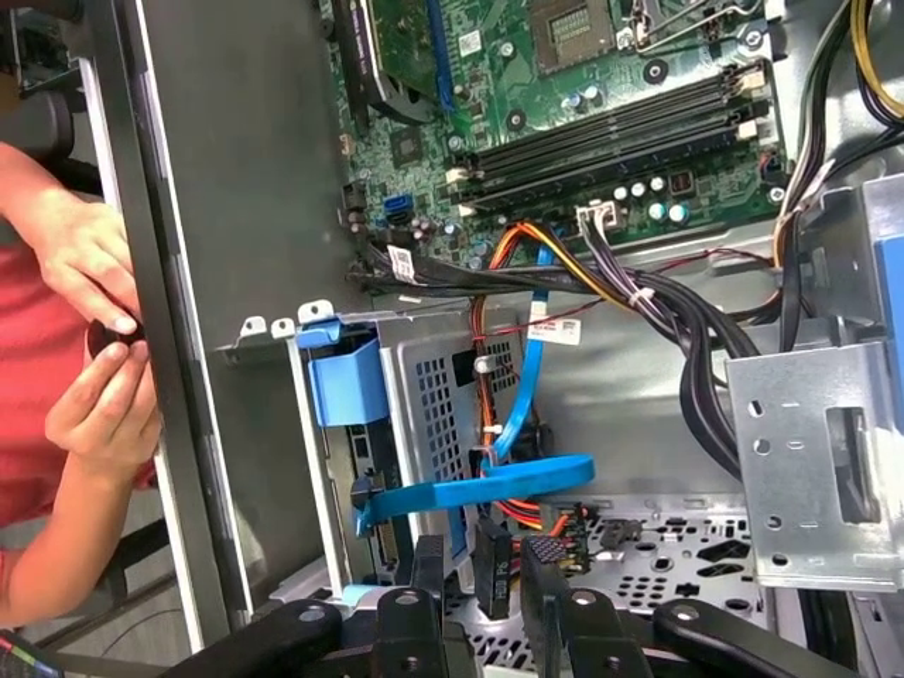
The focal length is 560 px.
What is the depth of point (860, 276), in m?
0.14
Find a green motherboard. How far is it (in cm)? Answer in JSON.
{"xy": [557, 106], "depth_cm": 30.0}
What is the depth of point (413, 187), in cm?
34.6
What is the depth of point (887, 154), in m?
0.24
